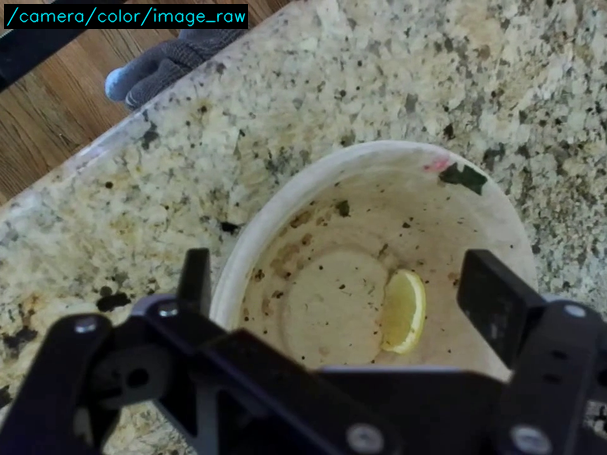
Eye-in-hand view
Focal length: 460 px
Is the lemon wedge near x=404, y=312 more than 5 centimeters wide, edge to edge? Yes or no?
No.
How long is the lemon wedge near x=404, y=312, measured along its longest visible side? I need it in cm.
Approx. 5.4 centimeters.
